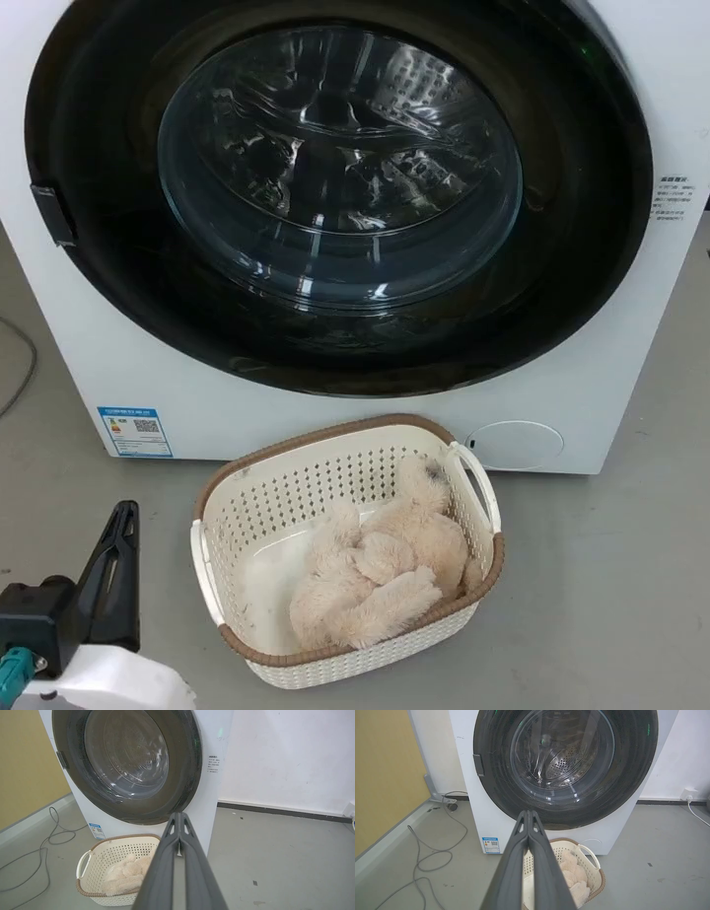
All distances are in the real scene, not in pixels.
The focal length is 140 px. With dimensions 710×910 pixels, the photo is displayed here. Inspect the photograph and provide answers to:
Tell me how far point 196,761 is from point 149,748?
189mm

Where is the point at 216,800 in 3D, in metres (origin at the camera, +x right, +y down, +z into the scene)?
(0.130, -0.028, 0.442)

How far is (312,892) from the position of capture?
53.4 cm

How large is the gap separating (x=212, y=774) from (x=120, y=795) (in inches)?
14.03

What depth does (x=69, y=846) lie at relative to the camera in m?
0.766

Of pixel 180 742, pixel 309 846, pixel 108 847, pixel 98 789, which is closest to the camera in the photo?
pixel 180 742

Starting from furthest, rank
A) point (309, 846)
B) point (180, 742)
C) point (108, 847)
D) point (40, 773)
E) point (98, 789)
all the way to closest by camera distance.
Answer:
point (40, 773) > point (309, 846) > point (108, 847) > point (98, 789) > point (180, 742)

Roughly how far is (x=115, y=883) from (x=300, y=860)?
85.5 centimetres

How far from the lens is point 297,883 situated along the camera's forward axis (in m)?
0.569

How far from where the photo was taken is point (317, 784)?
80.7 cm

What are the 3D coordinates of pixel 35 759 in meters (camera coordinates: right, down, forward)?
(-0.948, -0.330, 0.862)

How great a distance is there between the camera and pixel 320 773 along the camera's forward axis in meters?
0.771

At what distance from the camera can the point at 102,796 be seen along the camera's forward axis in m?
0.526

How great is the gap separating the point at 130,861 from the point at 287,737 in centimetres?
101.9

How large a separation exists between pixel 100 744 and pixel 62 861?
63.0cm

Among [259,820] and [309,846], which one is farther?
[259,820]

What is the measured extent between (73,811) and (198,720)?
115.6cm

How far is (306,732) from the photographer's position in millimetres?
686

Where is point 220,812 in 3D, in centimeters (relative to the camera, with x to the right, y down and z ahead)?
(32.7, 2.8, 100.5)

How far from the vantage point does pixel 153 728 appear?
392 mm

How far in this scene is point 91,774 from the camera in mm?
505

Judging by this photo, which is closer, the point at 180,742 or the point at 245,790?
the point at 180,742

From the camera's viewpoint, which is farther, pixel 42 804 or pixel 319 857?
pixel 42 804
